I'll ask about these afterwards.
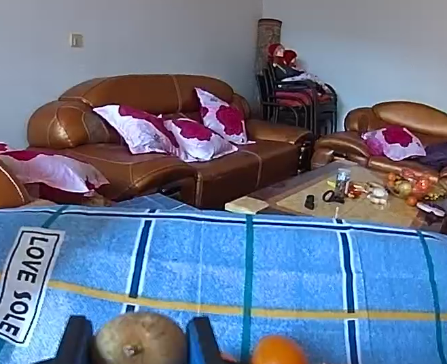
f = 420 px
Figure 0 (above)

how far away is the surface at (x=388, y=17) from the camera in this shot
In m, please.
About 3.78 m from the camera.

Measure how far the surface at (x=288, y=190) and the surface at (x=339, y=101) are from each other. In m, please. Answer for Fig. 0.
That's roughly 2.69 m.

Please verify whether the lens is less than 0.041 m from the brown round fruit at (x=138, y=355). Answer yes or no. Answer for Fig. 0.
no

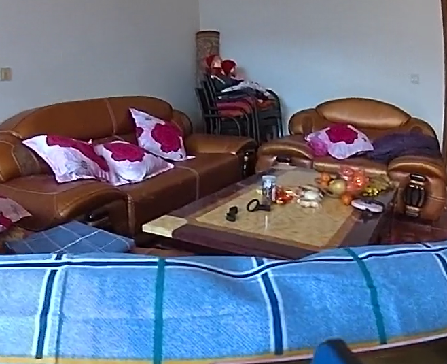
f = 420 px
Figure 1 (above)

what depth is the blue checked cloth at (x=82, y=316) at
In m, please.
0.25 m from the camera.

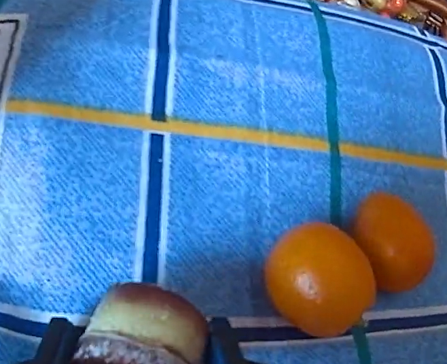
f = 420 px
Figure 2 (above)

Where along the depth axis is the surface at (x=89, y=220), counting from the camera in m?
That's 0.14 m.

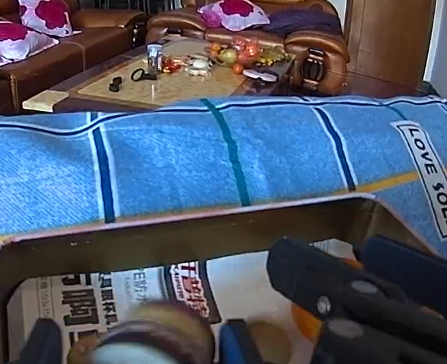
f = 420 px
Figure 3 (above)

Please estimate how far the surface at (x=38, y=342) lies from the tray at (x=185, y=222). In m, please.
Roughly 0.11 m in a straight line.

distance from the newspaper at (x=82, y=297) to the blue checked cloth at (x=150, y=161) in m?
Best guess: 0.09 m.

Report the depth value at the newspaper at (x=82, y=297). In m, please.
I'd estimate 0.18 m.

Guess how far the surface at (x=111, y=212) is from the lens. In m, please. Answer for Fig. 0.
The depth is 0.33 m.

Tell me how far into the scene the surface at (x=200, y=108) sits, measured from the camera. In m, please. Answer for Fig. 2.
Around 0.17 m.

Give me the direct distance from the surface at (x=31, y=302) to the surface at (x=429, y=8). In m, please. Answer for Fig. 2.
Estimated: 3.24 m.

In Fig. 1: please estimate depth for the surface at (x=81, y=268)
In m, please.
Maybe 0.28 m.

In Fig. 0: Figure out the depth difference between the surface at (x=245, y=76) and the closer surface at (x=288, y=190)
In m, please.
That's about 2.44 m.

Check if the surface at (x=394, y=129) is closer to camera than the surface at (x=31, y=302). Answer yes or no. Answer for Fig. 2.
no

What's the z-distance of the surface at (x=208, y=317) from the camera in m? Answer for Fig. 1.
Somewhere near 0.26 m.

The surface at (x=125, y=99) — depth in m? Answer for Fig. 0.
Close to 2.56 m.

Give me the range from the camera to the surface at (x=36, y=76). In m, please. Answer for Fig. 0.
Looks like 2.26 m.

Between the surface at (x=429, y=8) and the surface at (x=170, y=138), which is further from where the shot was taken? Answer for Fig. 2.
The surface at (x=429, y=8) is deeper.

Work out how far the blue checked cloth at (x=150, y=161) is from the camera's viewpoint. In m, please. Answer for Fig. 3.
It's roughly 0.24 m from the lens.

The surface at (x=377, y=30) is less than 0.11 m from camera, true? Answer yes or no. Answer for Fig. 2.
no

